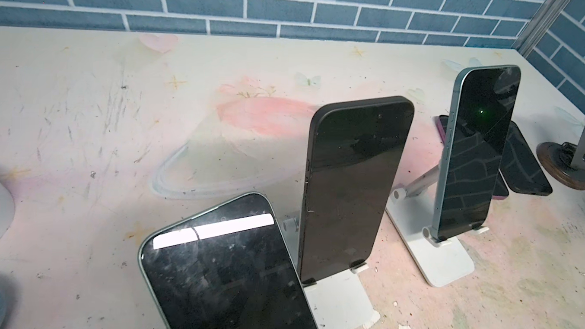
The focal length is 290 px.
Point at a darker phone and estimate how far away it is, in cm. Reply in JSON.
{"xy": [486, 87], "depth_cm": 23.5}
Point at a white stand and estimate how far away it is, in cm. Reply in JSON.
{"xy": [443, 260], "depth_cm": 32.5}
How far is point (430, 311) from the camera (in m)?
0.297
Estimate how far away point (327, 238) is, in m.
0.221
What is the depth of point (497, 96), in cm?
24.3
